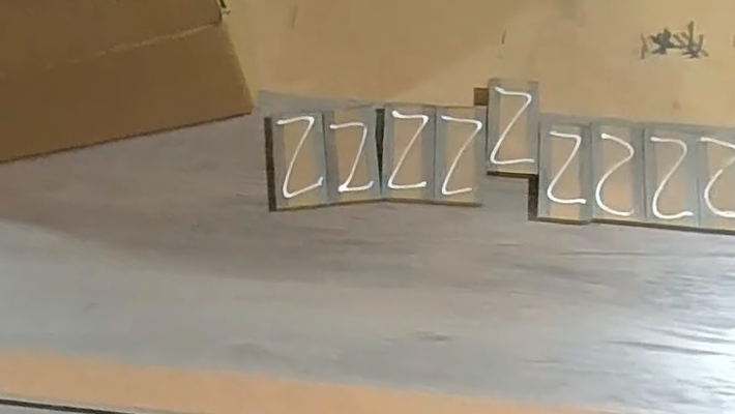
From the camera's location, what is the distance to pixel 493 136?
52.2 cm

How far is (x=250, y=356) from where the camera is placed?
470 millimetres

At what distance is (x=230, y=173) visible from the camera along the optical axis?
0.525m

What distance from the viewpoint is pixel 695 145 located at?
1.707 ft

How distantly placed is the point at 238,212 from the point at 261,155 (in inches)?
1.96

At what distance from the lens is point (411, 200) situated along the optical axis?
1.655 feet

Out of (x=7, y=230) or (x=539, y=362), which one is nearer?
(x=539, y=362)

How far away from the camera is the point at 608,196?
50.4cm

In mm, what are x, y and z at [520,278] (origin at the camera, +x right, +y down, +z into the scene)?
(111, 52, 481)

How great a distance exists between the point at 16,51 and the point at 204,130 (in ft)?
0.491

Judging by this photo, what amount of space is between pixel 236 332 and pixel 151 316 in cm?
6.6

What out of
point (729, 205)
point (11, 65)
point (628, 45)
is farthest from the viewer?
point (628, 45)

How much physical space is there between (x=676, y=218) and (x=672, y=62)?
0.147 m

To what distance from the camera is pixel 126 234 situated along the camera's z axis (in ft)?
1.696

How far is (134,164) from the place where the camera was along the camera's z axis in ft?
1.756

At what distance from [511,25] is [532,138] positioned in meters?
0.117

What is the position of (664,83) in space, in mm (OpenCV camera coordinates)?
(249, -104, 554)

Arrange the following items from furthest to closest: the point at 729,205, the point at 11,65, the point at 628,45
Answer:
the point at 628,45, the point at 729,205, the point at 11,65

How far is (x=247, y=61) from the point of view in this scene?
1.823 ft

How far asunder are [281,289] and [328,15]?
0.834ft

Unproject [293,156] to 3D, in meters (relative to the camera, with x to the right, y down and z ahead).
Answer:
(-0.058, -0.039, 0.516)

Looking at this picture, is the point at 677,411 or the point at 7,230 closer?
the point at 677,411
